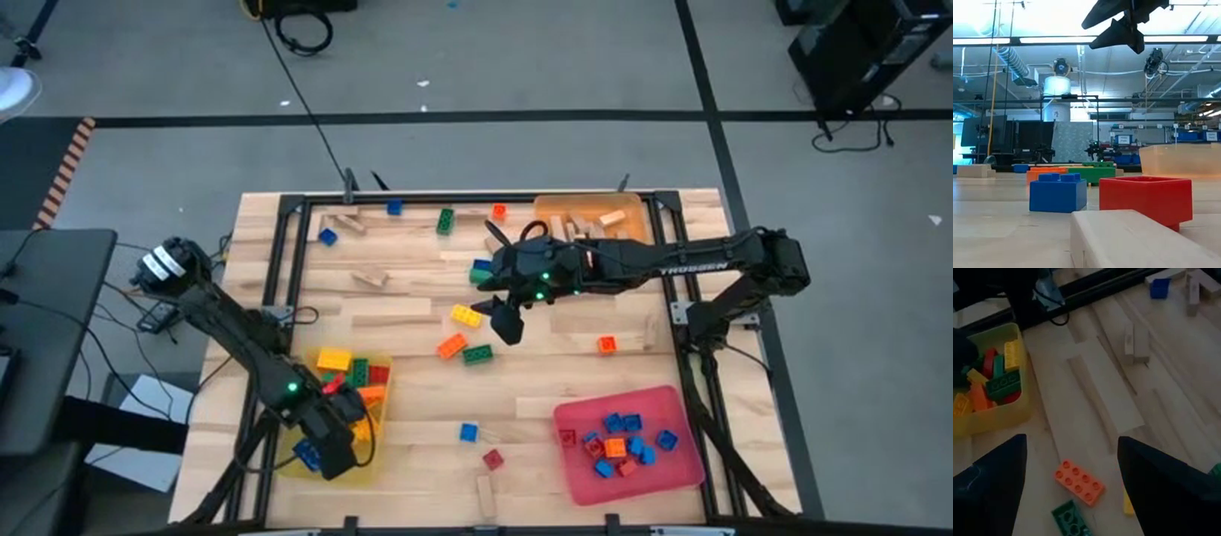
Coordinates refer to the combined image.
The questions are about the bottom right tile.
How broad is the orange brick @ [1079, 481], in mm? Probably around 31mm.
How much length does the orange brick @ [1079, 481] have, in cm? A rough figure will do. Approximately 6cm.
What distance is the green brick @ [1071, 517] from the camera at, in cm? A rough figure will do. I'd estimate 29cm.
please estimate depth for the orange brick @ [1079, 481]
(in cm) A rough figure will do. The camera is 31cm from the orange brick @ [1079, 481].
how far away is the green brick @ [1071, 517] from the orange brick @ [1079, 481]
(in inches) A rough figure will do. About 2in apart.
